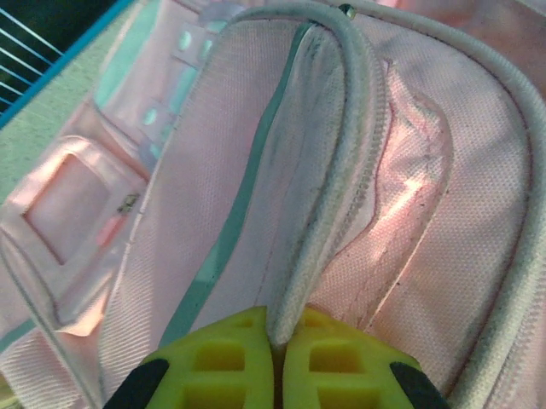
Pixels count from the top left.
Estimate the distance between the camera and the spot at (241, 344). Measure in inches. approximately 2.7 inches
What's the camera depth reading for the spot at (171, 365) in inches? approximately 2.4 inches
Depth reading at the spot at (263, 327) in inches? approximately 3.0 inches
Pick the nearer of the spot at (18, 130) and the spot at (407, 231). the spot at (407, 231)
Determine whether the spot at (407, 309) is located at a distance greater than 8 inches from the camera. nope
